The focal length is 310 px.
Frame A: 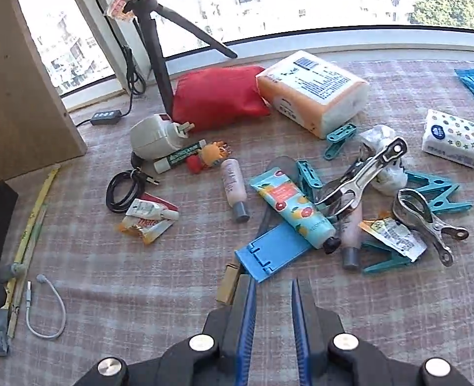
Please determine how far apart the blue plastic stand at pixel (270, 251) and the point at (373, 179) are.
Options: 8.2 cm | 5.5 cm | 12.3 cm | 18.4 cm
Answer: 12.3 cm
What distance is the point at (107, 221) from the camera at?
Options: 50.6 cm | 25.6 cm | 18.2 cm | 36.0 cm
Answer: 36.0 cm
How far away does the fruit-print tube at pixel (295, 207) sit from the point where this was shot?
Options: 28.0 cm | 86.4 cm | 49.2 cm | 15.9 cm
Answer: 28.0 cm
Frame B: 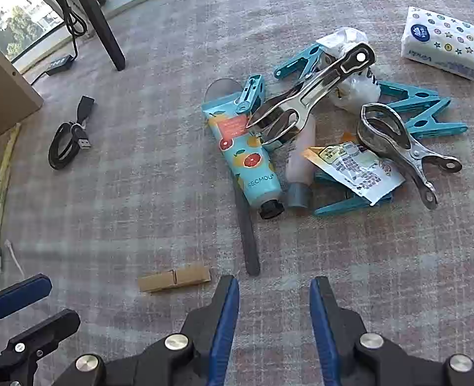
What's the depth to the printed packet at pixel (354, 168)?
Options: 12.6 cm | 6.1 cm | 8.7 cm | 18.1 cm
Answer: 18.1 cm
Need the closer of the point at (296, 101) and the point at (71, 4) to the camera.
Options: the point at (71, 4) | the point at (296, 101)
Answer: the point at (296, 101)
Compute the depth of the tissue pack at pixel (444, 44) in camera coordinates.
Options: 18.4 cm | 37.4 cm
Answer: 18.4 cm
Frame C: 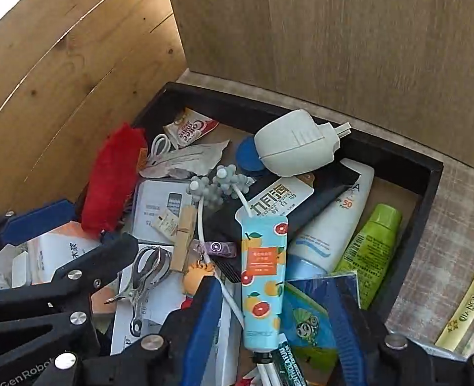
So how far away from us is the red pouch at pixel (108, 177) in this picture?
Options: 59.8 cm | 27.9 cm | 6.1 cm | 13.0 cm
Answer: 27.9 cm
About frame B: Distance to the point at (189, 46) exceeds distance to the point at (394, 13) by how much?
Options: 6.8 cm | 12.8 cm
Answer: 6.8 cm
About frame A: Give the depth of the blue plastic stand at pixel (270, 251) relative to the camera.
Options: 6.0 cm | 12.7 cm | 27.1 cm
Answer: 27.1 cm
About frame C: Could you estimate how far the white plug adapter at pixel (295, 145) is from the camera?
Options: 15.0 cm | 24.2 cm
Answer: 24.2 cm
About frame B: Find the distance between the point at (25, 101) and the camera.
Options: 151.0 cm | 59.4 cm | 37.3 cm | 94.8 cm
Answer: 37.3 cm
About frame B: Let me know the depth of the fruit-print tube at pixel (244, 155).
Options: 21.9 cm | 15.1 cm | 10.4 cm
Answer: 21.9 cm
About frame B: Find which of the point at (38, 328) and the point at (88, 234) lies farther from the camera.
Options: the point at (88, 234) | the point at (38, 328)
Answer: the point at (88, 234)
